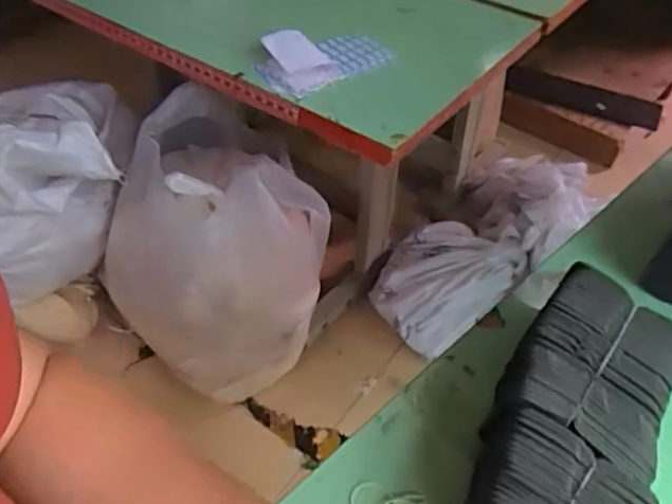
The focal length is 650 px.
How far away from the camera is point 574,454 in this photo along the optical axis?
55.3 cm

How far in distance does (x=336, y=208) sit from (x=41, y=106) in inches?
31.05

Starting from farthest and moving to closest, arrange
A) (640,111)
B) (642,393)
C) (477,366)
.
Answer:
1. (640,111)
2. (477,366)
3. (642,393)

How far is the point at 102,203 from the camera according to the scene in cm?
145.4

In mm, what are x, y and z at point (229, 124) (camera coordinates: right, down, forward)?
(-240, -286, 1456)

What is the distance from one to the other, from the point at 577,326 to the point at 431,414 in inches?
7.07

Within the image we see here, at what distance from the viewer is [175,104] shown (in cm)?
141.8

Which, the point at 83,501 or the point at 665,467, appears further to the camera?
the point at 665,467

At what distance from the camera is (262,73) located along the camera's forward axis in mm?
1144

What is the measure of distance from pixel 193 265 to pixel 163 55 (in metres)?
0.415

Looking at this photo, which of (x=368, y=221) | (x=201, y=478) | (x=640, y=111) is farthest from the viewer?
(x=640, y=111)

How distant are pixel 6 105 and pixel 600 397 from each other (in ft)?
5.039

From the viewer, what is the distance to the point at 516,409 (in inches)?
22.68

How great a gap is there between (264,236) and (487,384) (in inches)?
26.25

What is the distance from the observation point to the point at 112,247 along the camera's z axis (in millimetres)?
1452

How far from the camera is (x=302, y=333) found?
4.810ft

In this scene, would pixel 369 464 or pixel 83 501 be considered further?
pixel 369 464

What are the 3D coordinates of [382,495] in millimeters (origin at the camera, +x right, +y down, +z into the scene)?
(44, 231, 616)

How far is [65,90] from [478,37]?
1.009 metres

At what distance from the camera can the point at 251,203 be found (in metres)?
1.279

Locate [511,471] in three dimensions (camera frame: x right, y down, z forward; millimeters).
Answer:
(145, 181, 534)

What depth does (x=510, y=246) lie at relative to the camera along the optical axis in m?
1.601

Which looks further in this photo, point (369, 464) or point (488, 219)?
point (488, 219)
